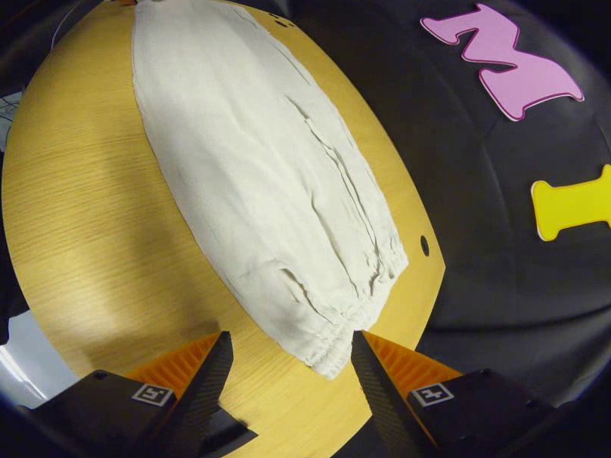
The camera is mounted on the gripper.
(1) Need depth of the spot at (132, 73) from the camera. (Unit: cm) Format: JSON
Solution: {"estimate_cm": 14.8}
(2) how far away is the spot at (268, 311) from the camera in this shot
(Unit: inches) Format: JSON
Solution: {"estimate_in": 7.5}
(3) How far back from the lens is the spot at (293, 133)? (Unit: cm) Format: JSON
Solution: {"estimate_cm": 28.4}
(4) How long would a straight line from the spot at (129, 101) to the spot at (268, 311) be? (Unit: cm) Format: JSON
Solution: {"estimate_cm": 25.0}
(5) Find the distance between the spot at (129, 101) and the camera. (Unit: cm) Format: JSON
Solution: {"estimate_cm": 14.7}
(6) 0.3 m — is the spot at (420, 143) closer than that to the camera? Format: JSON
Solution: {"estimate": false}
